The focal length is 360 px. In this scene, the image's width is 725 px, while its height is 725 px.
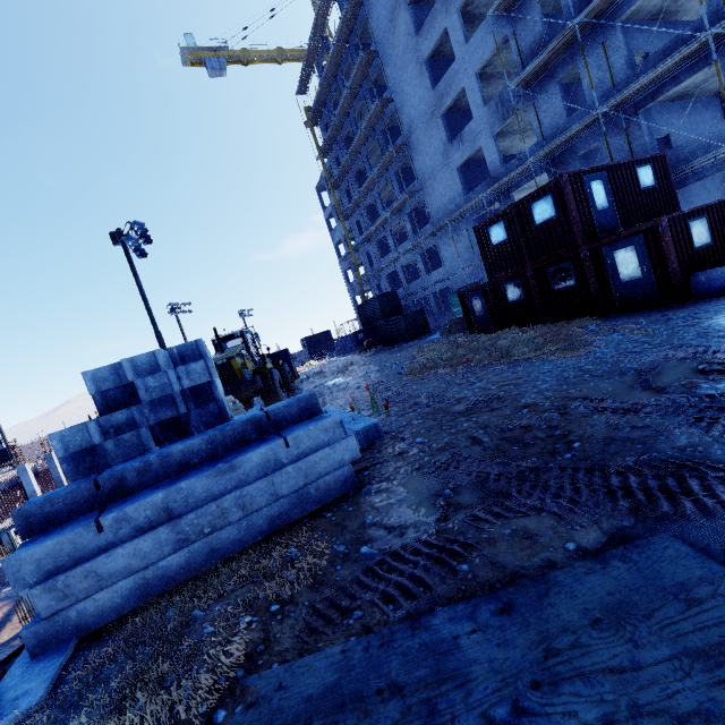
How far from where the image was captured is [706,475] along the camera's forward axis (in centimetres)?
335

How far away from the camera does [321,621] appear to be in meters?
3.17

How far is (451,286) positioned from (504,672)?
32423 mm

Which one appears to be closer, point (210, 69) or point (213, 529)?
point (213, 529)

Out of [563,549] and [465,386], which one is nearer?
[563,549]

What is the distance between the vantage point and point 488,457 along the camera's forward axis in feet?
17.4

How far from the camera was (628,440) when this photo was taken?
4453 millimetres

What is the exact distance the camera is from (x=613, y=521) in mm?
3146

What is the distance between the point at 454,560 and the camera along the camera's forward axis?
3334 millimetres

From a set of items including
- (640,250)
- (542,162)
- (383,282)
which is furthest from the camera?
(383,282)

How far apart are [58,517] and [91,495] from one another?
1.28ft

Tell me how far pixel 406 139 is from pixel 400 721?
120ft

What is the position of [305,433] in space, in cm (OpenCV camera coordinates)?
(-84, 104, 535)

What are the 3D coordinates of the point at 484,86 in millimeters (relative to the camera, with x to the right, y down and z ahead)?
(8818, -19975, 26250)

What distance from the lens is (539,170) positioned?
2167cm

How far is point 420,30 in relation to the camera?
26.2 metres

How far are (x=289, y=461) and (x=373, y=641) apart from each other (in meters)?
2.86

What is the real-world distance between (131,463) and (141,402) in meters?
1.39

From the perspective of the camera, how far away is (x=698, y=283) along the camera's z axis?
1046cm

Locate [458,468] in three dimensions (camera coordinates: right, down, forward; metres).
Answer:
(1.36, 1.50, 5.13)

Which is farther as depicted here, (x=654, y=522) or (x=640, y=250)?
(x=640, y=250)

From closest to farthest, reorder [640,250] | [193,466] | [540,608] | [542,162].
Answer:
[540,608], [193,466], [640,250], [542,162]

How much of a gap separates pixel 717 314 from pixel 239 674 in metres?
11.3
